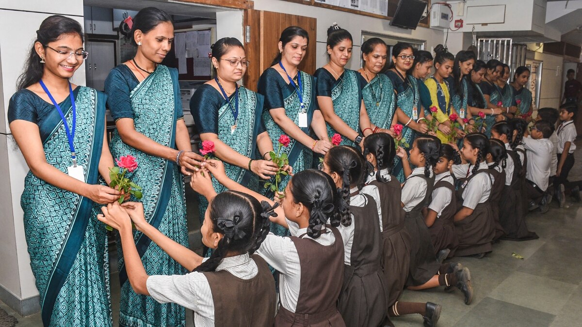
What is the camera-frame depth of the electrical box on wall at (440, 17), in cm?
677.0
